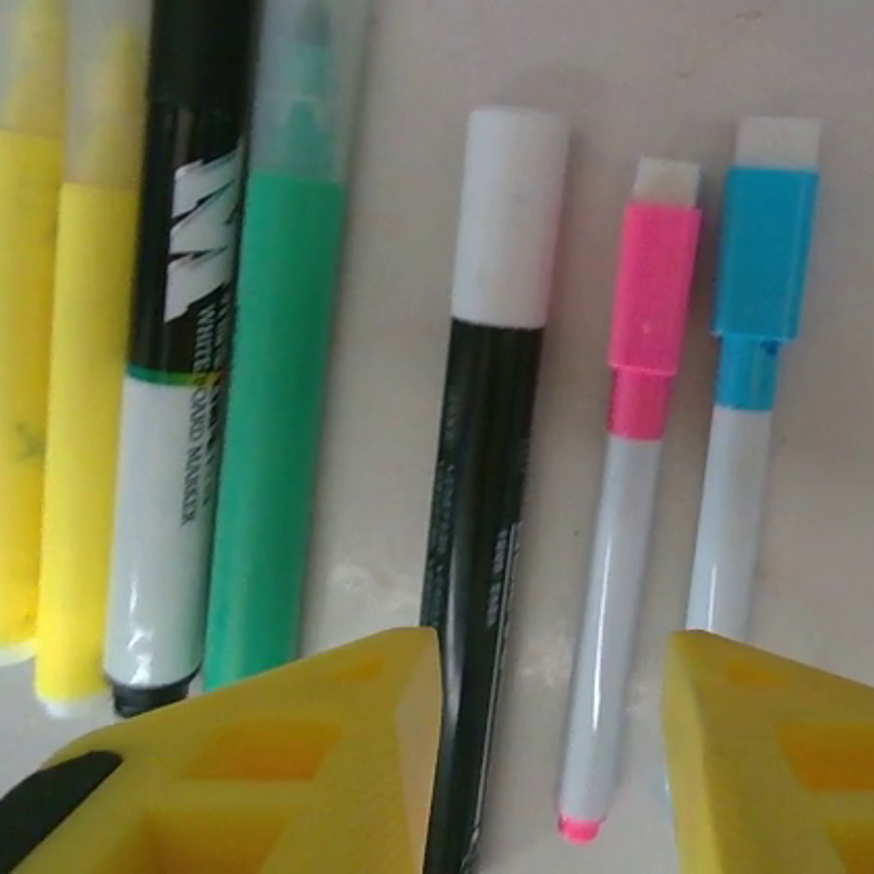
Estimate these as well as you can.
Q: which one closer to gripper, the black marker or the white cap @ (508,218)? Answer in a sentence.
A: The white cap is closer.
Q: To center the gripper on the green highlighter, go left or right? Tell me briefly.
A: Left!
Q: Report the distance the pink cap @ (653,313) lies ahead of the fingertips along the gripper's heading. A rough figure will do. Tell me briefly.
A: Still 0.04 meters.
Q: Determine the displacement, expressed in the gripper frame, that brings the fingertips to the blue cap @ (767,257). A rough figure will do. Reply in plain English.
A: To get to the blue cap @ (767,257): 0.03 meters to the right, 0.04 meters up and 0.04 meters forward.
